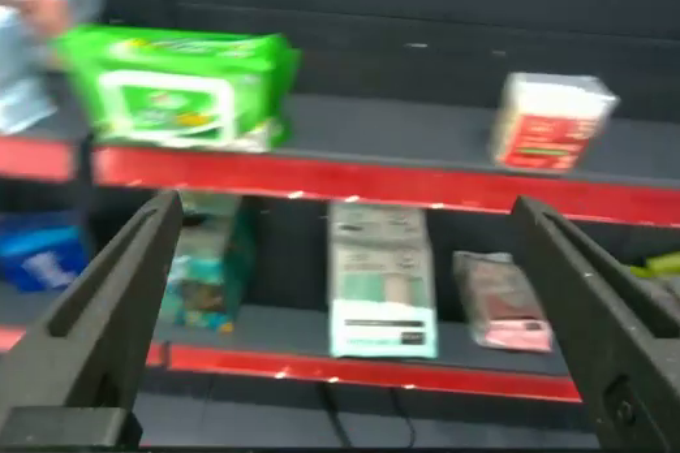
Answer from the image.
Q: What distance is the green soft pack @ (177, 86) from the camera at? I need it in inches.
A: 15.1 in
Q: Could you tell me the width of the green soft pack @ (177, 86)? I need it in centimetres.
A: 11.1 cm
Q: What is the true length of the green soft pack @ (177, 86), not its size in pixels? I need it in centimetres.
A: 19.6 cm
